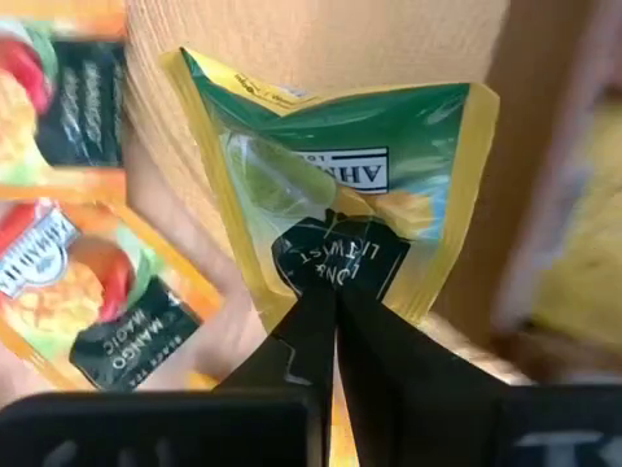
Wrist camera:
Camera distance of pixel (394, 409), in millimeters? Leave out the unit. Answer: 65
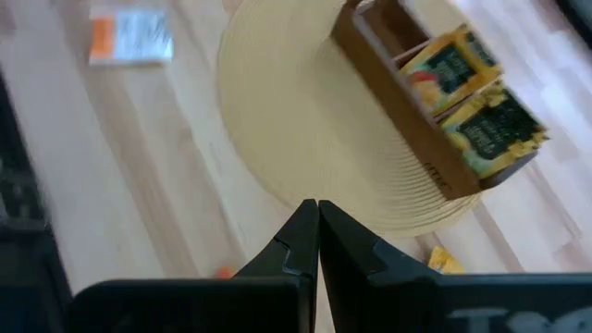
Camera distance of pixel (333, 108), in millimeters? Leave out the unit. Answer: 342
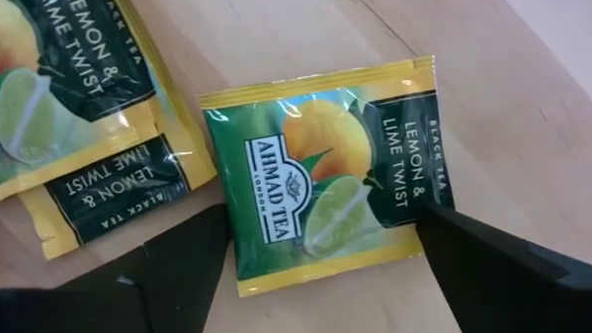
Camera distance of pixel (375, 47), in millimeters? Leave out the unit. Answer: 89
